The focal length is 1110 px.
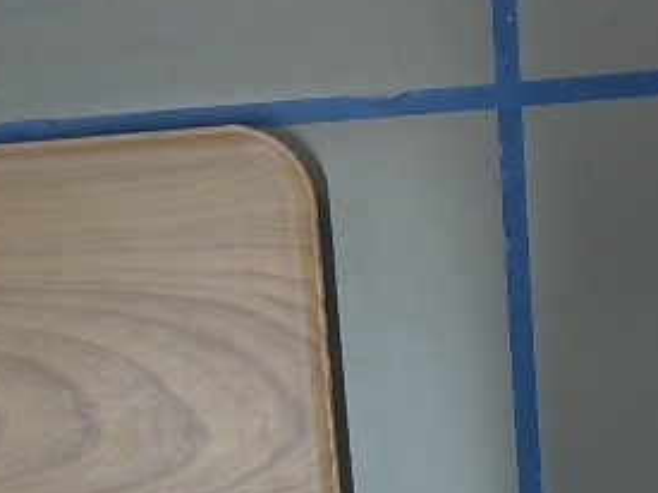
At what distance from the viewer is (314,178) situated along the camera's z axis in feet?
1.53

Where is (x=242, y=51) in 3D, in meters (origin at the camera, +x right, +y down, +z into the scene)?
(-0.035, -0.080, 0.468)

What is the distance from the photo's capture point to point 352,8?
0.46 metres

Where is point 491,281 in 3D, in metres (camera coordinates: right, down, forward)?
(0.068, 0.014, 0.462)

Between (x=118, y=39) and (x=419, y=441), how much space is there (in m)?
0.21

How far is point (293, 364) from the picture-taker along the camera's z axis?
1.553 ft

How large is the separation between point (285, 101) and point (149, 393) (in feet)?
0.45

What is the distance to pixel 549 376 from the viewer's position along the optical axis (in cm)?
46.2

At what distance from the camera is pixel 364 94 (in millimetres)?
464

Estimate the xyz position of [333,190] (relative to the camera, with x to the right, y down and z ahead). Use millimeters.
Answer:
(2, -23, 468)

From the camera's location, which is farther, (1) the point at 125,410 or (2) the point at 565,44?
(1) the point at 125,410

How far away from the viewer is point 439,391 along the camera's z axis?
46.8 centimetres

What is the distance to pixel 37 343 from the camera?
48.7 cm

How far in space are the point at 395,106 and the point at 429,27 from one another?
0.112 ft

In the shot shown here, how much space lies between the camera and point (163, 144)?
0.47 meters

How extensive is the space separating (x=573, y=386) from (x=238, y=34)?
0.664ft

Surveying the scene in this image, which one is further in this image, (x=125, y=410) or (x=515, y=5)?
(x=125, y=410)

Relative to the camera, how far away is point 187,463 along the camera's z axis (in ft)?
1.58

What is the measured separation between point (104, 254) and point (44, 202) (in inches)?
1.31

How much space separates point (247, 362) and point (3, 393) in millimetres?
109
